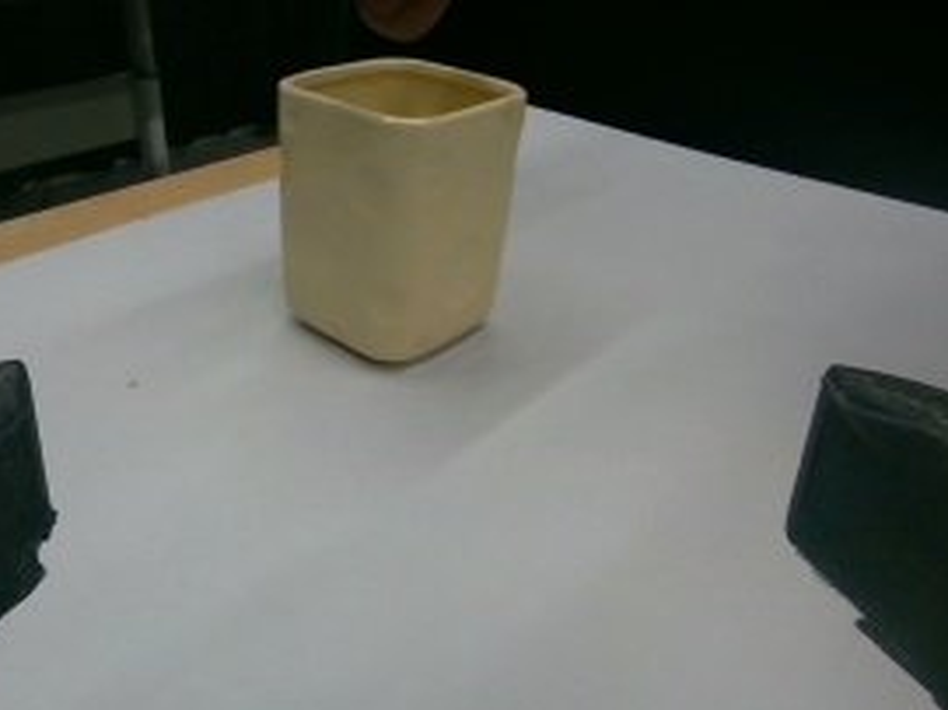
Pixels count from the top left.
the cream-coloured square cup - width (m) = 0.097
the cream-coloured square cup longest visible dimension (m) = 0.138
